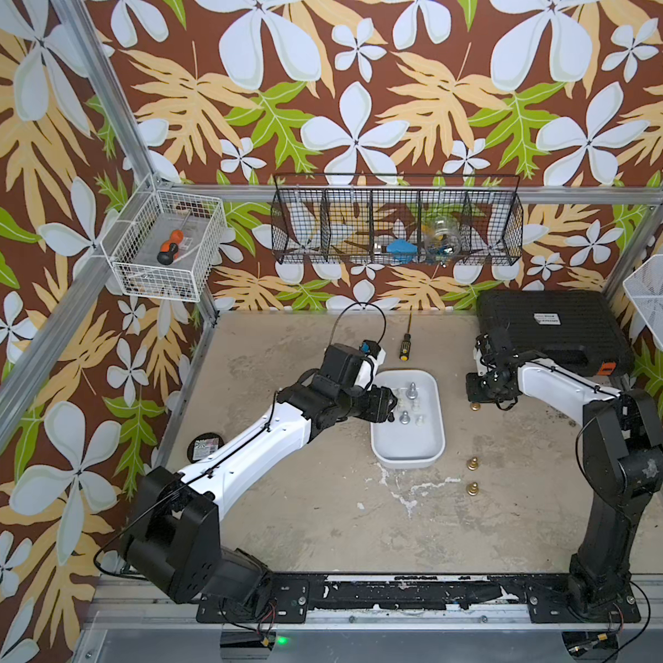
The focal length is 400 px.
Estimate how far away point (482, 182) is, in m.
0.946
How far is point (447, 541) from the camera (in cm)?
83.2
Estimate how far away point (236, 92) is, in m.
0.799
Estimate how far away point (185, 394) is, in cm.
110.9
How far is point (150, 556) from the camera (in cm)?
44.1
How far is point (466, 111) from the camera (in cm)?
83.0
